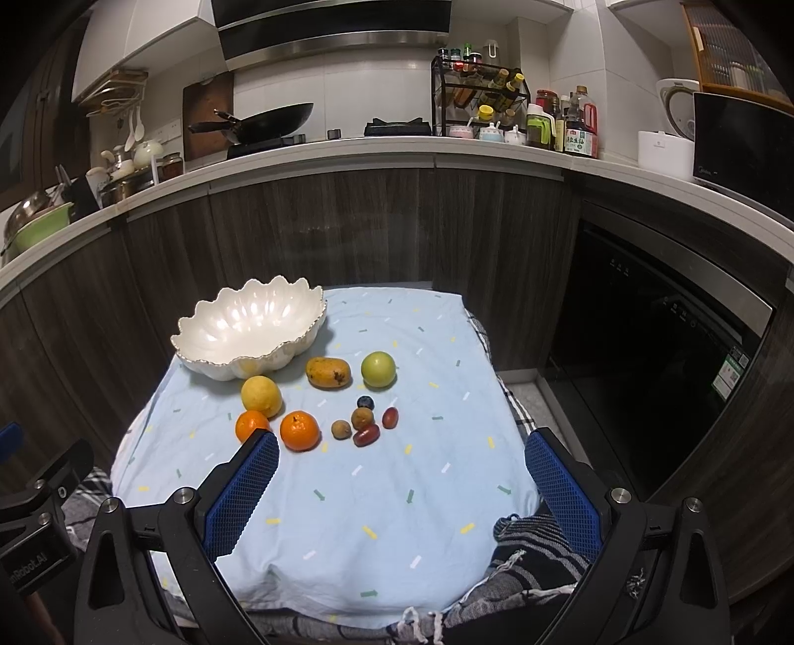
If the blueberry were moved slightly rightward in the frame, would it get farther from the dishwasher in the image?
no
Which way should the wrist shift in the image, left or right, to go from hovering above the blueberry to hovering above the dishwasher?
right
